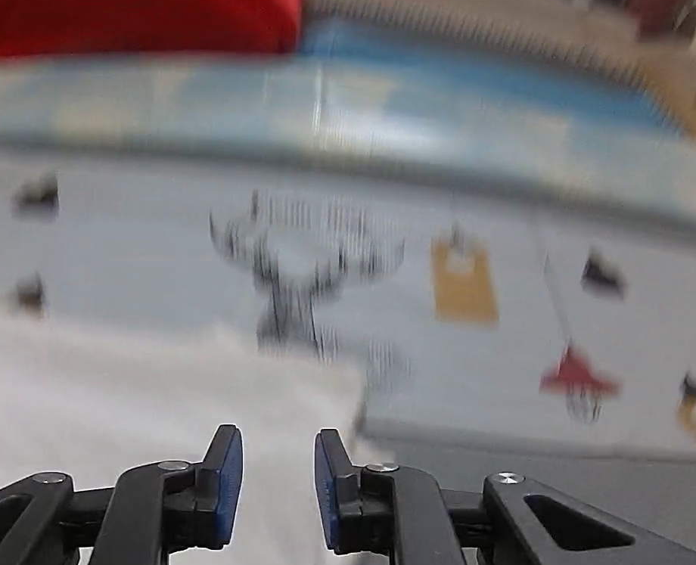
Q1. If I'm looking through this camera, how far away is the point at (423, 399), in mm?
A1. 409 mm.

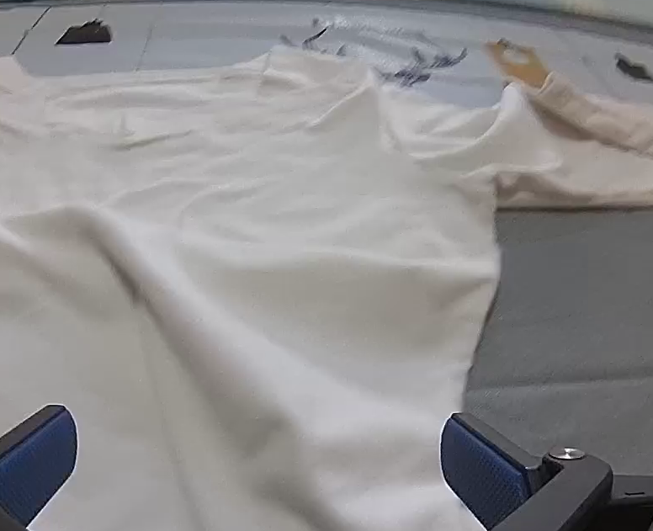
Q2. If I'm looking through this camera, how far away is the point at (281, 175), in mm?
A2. 409 mm.

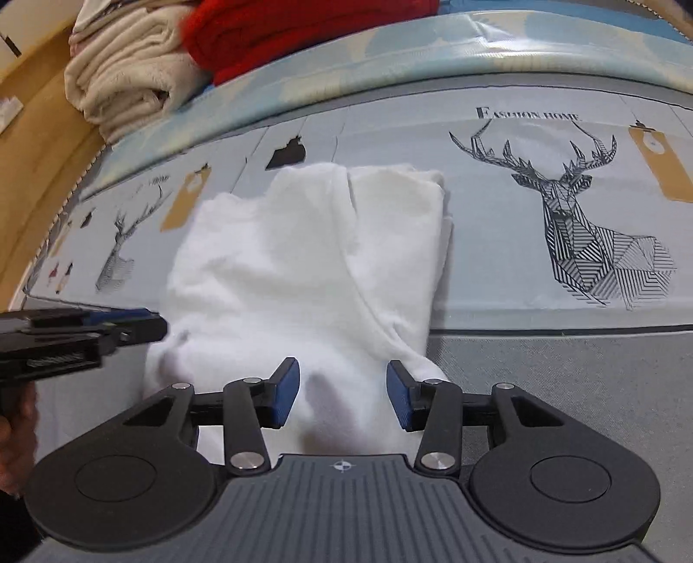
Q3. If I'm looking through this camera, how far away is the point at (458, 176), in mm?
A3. 266 mm.

